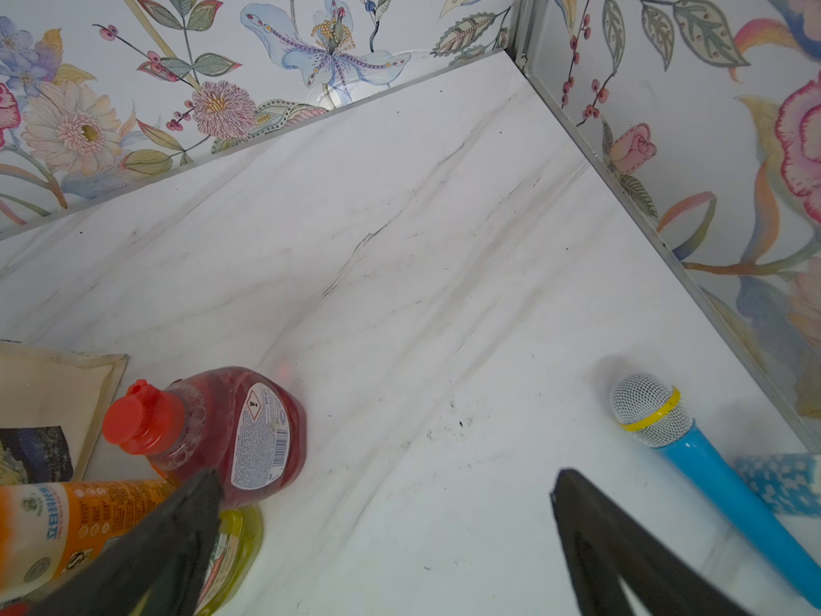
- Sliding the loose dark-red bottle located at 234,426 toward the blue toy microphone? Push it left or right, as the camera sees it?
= right
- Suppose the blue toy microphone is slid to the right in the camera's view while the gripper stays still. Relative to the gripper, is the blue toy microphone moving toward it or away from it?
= away from it
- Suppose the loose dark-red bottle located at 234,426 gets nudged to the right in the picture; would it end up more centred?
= yes
